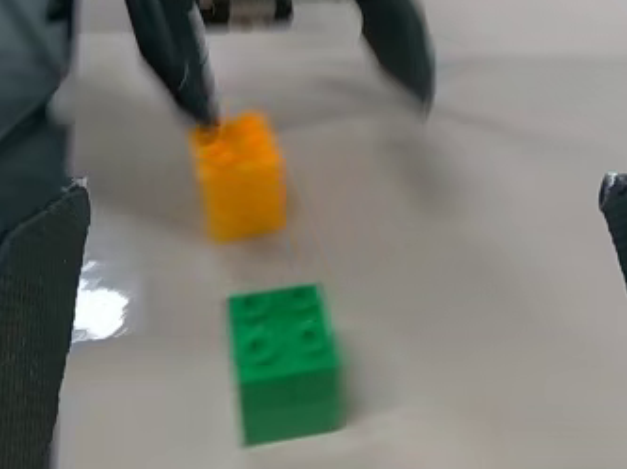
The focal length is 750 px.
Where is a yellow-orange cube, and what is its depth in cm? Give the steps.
Position in the image: (240, 176)
Opposite edges: (229, 117), (253, 239)
Size in pixels = √((253 - 229)² + (239 - 117)²) = 124 px
Actual size ≈ 4.9 cm
Depth = focal length · actual size / size in pixels = 750 · 4.9 / 124 = 29.6 cm
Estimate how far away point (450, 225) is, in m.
0.29
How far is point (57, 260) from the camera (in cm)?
8.7
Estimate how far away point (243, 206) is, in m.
0.28
